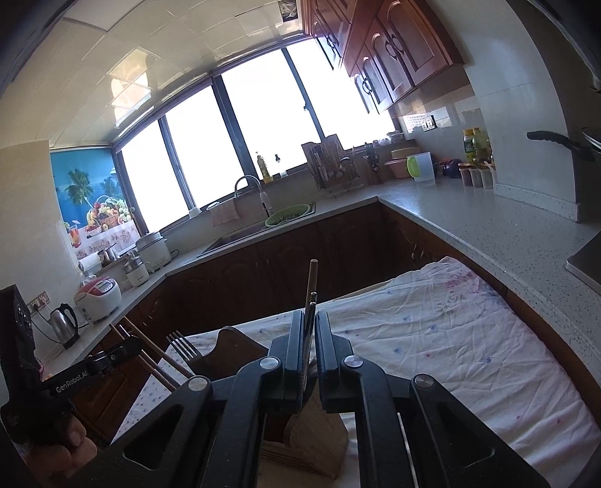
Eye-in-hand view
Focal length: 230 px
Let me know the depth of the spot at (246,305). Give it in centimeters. It's roughly 142.5 centimeters from the lens.
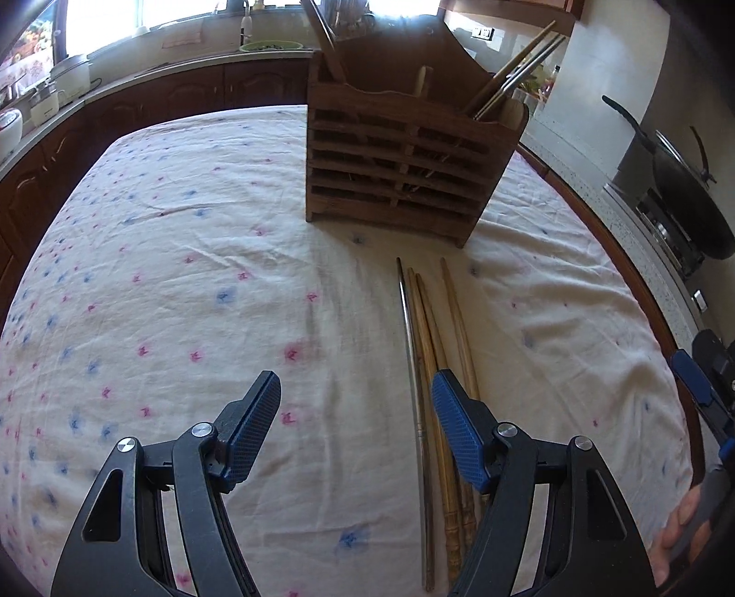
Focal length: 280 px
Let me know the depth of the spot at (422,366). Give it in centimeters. It's roughly 16.3 centimeters from the lens.
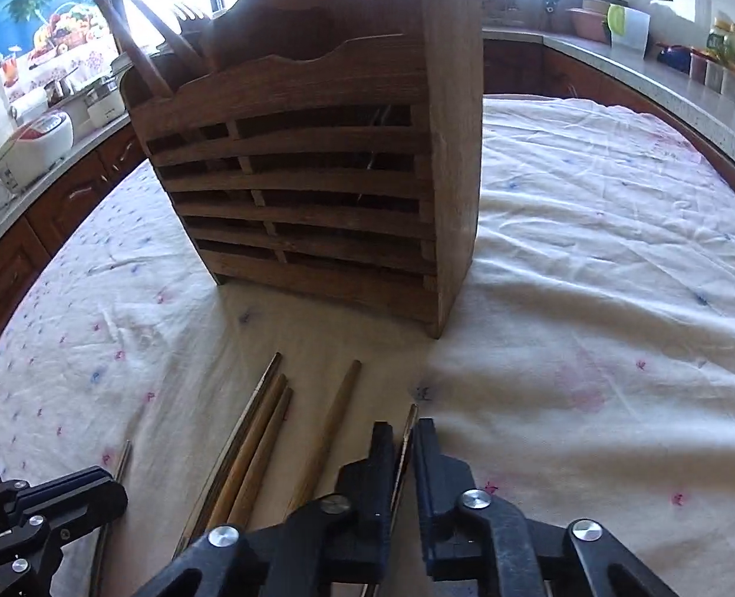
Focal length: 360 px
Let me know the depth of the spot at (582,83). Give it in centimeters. It's roughly 62.4 centimeters from the lens.
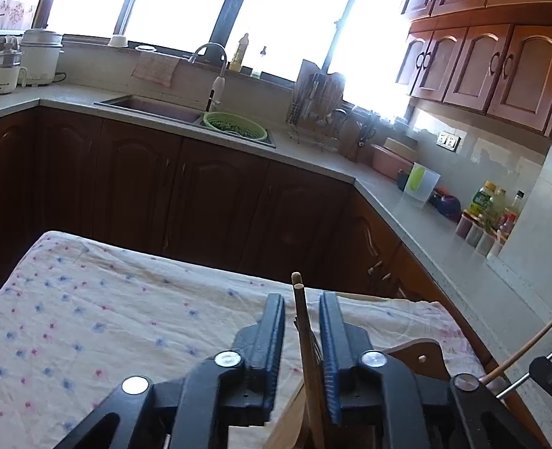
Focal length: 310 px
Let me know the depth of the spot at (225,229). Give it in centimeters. It's roughly 129.6 centimeters from the lens.
